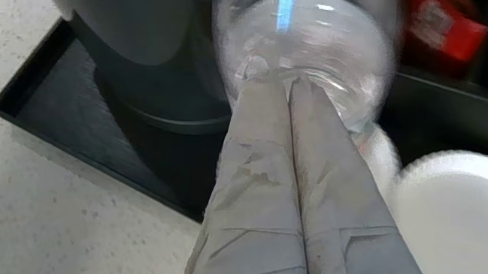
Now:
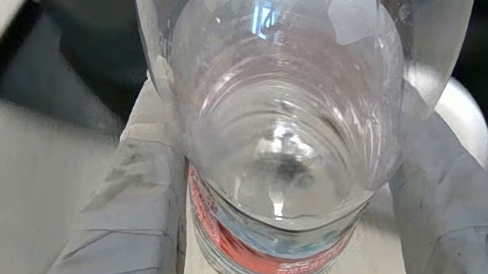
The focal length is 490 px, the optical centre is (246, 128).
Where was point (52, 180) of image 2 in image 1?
[67, 226]
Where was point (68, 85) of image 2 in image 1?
[97, 118]
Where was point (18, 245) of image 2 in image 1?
out of view
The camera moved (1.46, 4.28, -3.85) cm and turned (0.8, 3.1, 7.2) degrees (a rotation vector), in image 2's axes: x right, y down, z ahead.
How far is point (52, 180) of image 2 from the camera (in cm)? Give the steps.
Same point in image 1: (67, 226)
Lens distortion: small
Without the rotation = (67, 226) rotated by (-0.8, -3.1, -7.2) degrees = (50, 259)
Shift in y = 259 - 180 = 79 px
Pixels from centre = 259 - 128 = 131 px
Depth = (focal length · move down - pixels from centre · move ahead) / shift = (490 · 4.28 - 131 · (-3.85)) / 79 = (2097.2 - (-504.35)) / 79 = 2601.55 / 79 = 32.9 cm
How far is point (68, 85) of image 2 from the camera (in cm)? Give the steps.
Same point in image 1: (97, 118)
Lens distortion: small
Without the rotation = (97, 118) rotated by (-0.8, -3.1, -7.2) degrees = (68, 145)
Shift in y = 145 - 85 = 60 px
Pixels from centre = 145 - 128 = 17 px
Depth = (focal length · move down - pixels from centre · move ahead) / shift = (490 · 4.28 - 17 · (-3.85)) / 60 = (2097.2 - (-65.45)) / 60 = 2162.65 / 60 = 36.0 cm
